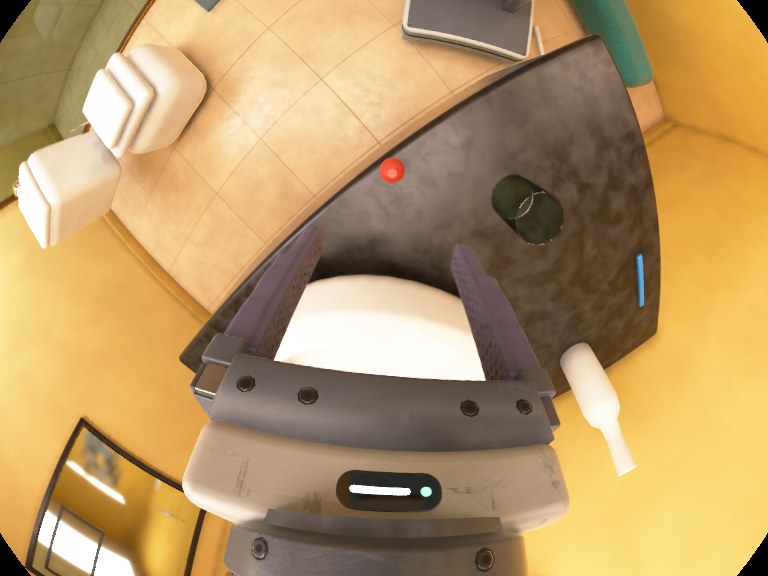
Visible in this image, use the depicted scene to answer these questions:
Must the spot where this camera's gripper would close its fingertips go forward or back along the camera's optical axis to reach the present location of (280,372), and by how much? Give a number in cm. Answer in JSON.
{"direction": "back", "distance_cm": 10.6}

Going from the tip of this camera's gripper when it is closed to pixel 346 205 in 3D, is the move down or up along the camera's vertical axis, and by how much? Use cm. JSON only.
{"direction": "up", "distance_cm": 9.6}

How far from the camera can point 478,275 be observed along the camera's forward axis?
0.13 m

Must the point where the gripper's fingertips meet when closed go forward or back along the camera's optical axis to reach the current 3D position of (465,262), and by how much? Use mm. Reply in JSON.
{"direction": "back", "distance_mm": 24}

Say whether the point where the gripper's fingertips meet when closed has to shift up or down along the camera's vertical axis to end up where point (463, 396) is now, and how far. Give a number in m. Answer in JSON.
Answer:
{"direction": "down", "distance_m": 0.051}

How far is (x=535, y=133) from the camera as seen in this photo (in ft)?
1.01

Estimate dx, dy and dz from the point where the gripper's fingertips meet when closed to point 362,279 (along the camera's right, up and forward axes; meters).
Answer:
(-0.032, -0.014, 0.210)

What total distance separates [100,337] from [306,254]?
2.03 metres

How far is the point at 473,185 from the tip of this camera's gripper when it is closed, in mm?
264

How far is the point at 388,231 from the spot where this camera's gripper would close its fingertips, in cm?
25.1

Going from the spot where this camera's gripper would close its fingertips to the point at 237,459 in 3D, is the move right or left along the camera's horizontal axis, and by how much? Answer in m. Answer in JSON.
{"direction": "left", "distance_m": 0.030}

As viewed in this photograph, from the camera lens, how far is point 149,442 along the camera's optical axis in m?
1.04

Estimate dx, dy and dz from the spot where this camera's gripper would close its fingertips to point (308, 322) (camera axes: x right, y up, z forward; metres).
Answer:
(-0.098, -0.069, 0.170)

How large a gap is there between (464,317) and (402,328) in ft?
0.33

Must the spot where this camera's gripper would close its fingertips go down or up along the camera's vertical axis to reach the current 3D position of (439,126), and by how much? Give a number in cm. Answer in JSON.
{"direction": "up", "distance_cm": 19.1}

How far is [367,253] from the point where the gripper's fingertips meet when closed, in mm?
269

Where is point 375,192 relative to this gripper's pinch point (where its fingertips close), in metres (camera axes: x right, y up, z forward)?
(-0.015, 0.111, 0.210)

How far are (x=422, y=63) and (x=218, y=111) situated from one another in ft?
3.62

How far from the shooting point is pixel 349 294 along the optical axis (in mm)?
355

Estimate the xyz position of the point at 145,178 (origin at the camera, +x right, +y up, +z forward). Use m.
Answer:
(-1.639, 0.753, 1.275)
